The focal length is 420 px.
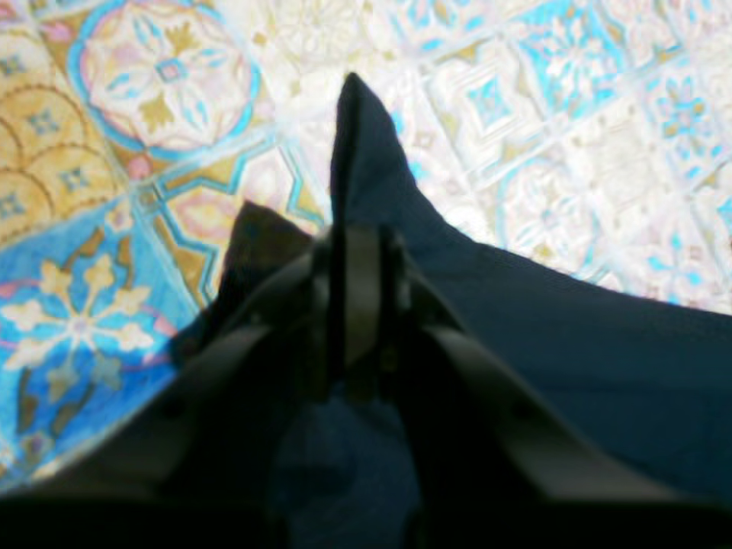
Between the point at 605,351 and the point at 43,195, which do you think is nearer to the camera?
the point at 43,195

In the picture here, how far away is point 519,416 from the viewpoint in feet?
0.210

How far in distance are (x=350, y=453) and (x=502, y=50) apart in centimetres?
27.0

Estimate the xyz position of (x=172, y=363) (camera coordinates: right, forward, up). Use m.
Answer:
(-0.091, 0.192, -0.042)

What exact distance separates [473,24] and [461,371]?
27.8cm

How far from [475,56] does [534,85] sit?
49mm

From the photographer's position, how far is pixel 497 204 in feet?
0.885

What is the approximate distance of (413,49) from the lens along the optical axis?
0.257m

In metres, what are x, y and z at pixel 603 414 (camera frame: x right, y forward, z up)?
(0.147, 0.258, -0.087)

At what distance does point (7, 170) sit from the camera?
17.9 cm

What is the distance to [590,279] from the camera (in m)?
0.286

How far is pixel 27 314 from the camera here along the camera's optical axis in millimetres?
176

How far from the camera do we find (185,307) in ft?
0.650

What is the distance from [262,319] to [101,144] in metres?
0.164

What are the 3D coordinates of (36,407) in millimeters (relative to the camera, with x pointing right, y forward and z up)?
(-142, 173, -57)

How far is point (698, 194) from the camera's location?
339 millimetres

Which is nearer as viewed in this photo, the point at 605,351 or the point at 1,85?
the point at 1,85

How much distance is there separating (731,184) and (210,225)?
41.9cm

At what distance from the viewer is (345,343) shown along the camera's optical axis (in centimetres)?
9.7

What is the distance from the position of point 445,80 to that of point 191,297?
200 mm
